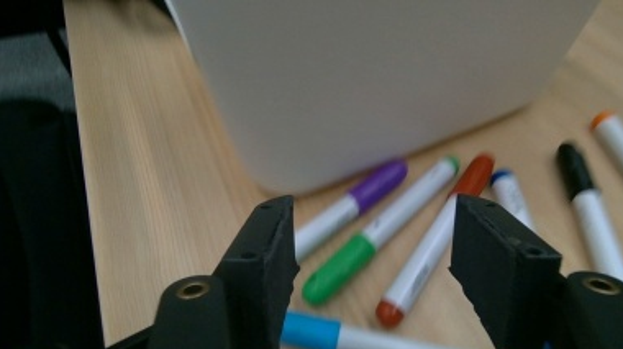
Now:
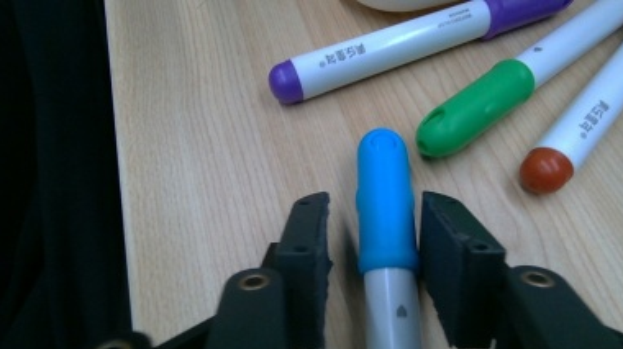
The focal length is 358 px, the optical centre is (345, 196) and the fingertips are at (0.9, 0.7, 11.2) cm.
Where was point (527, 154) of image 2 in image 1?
[378, 302]
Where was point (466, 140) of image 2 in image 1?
[335, 290]
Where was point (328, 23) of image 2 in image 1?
[248, 203]
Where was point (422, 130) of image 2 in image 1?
[304, 289]
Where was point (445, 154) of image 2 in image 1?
[323, 300]
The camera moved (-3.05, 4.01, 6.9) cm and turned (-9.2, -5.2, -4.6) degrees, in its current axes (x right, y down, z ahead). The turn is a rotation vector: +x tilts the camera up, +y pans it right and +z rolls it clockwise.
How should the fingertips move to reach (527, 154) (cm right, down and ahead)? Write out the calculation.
In image 1: (378, 302)
Lens distortion: small
With the camera's turn undone = (378, 302) rotated by (9.2, 5.2, 4.6) degrees = (403, 246)
Shift in x = 403 − 527 = -124 px
Pixels from centre = 403 − 345 = 58 px
Depth = (focal length × move right − pixels from centre × move ahead) / shift = (358 × (-3.05) − 58 × 6.9) / (-124) = (-1091.9 − 400.2) / (-124) = -1492.1 / (-124) = 12.0 cm
Right of the camera = (x − centre x) × depth / focal length = (527 − 345) × 12.0 / 358 = 6.1 cm
Down from the camera = (y − centre y) × depth / focal length = (154 − 196) × 12.0 / 358 = -1.4 cm
Offset = (right, down, depth) − fingertips = (6.1, -1.4, 12.0) − (0.9, 0.7, 11.2) = (5.2, -2.1, 0.8) cm
Between the fingers? no
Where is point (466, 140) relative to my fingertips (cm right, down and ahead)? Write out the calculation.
In image 1: (335, 290)
Lens distortion: small
With the camera's turn undone = (335, 290) rotated by (9.2, 5.2, 4.6) degrees = (362, 231)
Shift in x = 362 − 466 = -104 px
Pixels from centre = 362 − 345 = 17 px
Depth = (focal length × move right − pixels from centre × move ahead) / shift = (358 × (-3.05) − 17 × 6.9) / (-104) = (-1091.9 − 117.3) / (-104) = -1209.2 / (-104) = 11.6 cm
Right of the camera = (x − centre x) × depth / focal length = (466 − 345) × 11.6 / 358 = 3.9 cm
Down from the camera = (y − centre y) × depth / focal length = (140 − 196) × 11.6 / 358 = -1.8 cm
Offset = (right, down, depth) − fingertips = (3.9, -1.8, 11.6) − (0.9, 0.7, 11.2) = (3.0, -2.5, 0.4) cm
Between the fingers? no
